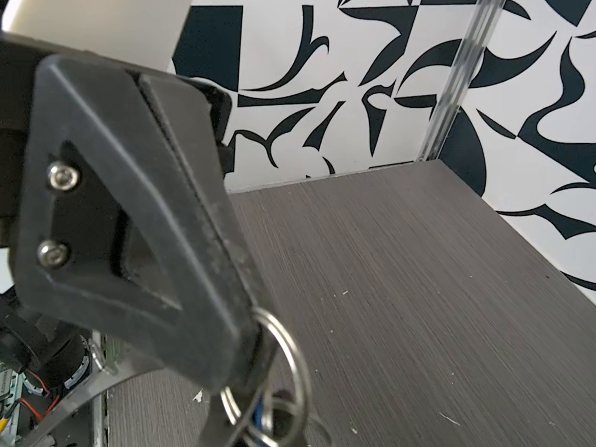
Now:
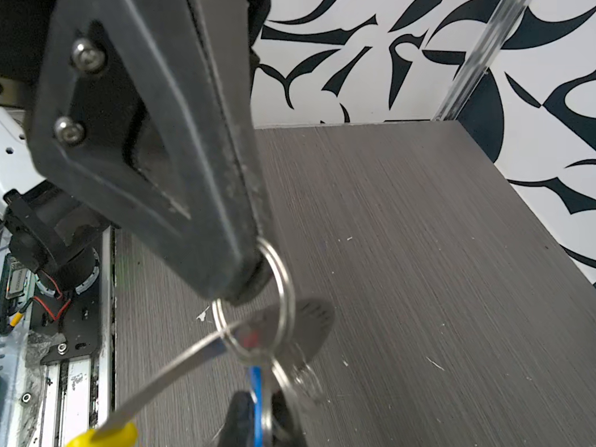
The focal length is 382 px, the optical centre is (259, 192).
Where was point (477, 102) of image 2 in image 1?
[456, 140]
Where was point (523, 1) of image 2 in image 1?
[480, 43]
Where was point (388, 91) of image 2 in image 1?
[367, 139]
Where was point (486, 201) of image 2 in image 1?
[479, 236]
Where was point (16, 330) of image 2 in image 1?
[3, 437]
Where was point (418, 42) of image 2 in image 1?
[388, 91]
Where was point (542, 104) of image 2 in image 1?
[517, 135]
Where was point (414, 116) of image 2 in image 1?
[397, 160]
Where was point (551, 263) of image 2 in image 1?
[555, 293]
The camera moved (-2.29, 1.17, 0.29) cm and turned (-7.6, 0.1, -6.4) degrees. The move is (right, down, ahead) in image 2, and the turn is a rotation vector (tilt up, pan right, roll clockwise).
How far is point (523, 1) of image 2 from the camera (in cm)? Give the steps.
Match in image 1: (480, 43)
Lens distortion: small, but non-square pixels can throw off triangulation
Estimated depth ≈ 70.6 cm
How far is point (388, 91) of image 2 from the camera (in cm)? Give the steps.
Match in image 1: (367, 139)
Lens distortion: small
Without the rotation = (367, 139) rotated by (7.6, -0.1, 6.4) degrees = (377, 99)
Disparity in x = 377 - 388 = -11 px
Pixels from centre = 377 - 259 = 118 px
Depth = (focal length · move right - pixels from centre · move ahead) / disparity = (382 · (-2.29) - 118 · 0.29) / (-11) = (-874.78 - 34.22) / (-11) = -909 / (-11) = 82.6 cm
